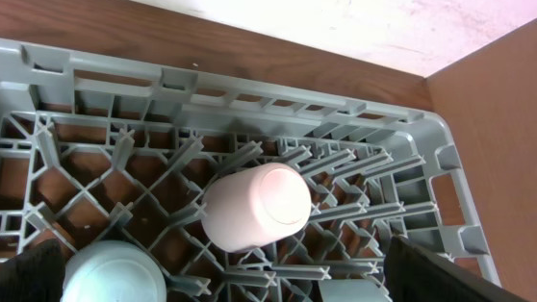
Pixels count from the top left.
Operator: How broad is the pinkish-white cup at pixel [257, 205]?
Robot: 2.4 inches
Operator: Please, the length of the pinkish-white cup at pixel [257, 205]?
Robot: 3.9 inches
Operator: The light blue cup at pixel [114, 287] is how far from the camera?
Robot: 6.9 inches
